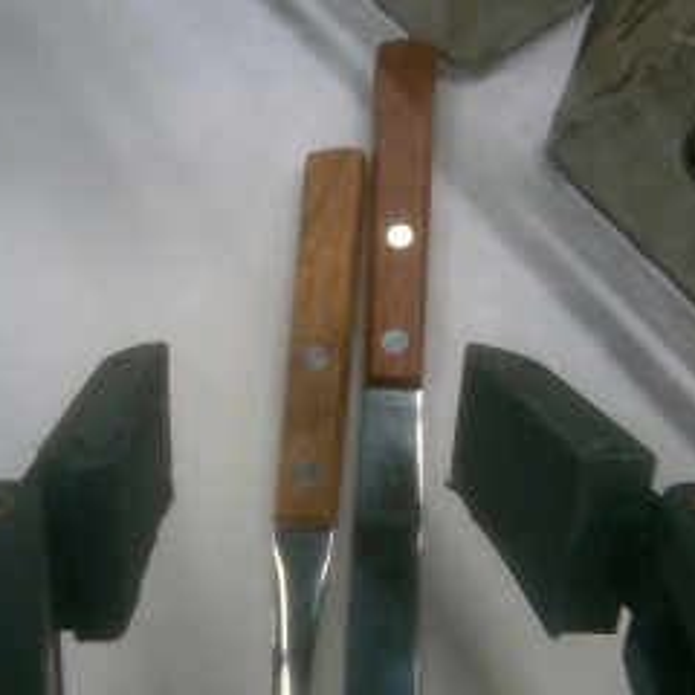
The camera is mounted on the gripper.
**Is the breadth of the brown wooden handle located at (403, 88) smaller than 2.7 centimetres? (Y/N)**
Y

